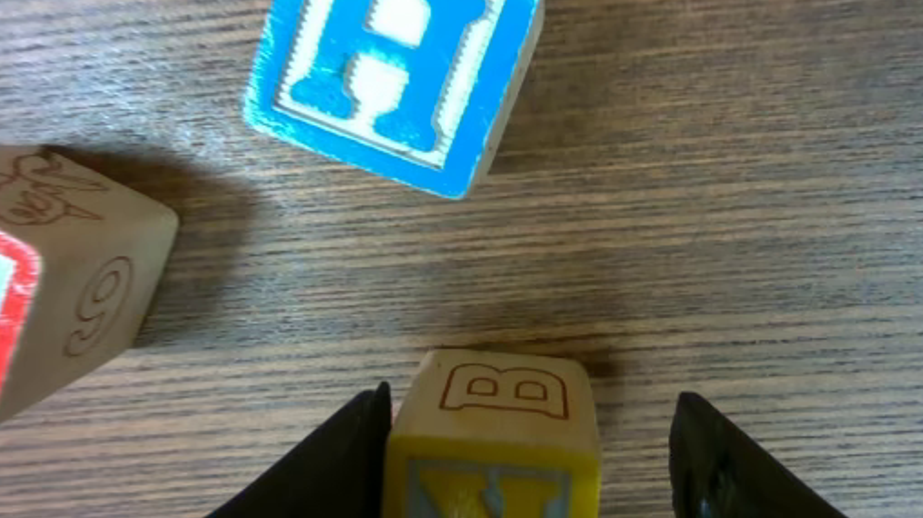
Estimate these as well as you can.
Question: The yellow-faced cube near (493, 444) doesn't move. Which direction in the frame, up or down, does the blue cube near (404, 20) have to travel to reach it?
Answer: down

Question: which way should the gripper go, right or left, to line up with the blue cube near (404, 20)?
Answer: left

